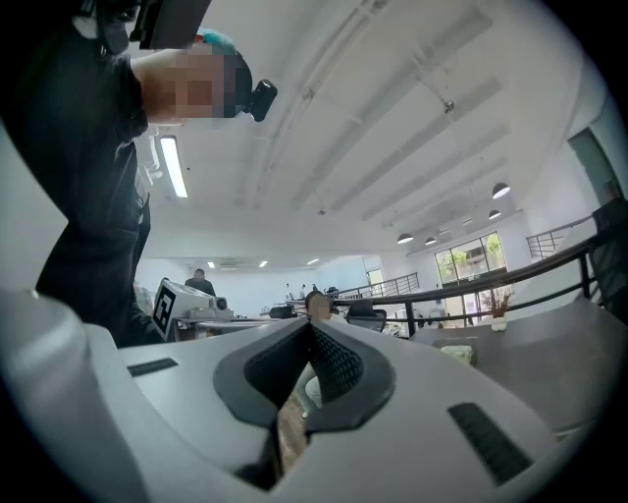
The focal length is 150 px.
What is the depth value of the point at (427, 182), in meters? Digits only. 3.465
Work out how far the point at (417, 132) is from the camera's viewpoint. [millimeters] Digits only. 2226
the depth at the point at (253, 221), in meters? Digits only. 3.499
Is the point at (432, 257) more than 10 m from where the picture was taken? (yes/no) no
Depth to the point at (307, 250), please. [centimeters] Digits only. 407.7
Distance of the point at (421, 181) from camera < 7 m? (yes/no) yes
